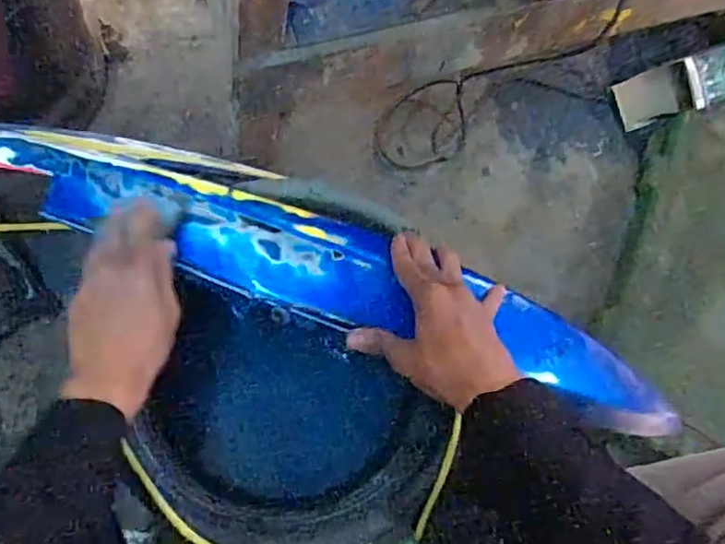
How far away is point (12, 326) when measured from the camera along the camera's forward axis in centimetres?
76.0

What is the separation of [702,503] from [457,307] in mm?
249

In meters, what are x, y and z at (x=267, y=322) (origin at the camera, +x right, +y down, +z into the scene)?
(-0.084, 0.044, 0.534)

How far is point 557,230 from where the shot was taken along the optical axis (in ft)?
3.004

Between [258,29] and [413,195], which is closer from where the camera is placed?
[258,29]

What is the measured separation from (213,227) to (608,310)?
0.567 meters

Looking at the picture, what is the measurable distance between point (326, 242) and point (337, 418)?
153 millimetres

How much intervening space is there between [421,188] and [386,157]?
0.067 m

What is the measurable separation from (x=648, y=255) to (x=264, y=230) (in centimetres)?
55.8

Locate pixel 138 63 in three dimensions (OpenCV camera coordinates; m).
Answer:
(-0.344, -0.321, 0.910)

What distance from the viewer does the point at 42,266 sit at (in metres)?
0.771

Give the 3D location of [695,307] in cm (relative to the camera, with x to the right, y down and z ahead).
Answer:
(41.6, 4.4, 82.8)

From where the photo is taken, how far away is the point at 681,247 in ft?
2.808

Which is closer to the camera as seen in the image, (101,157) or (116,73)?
(101,157)

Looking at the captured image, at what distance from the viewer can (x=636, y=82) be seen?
0.968m

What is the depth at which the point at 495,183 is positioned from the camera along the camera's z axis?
92.7cm

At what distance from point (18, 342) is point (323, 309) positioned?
0.472 meters

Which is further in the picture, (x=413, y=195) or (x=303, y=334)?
(x=413, y=195)

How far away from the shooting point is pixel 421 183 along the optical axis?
904mm

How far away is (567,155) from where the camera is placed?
949 millimetres

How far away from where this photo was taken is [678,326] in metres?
0.824
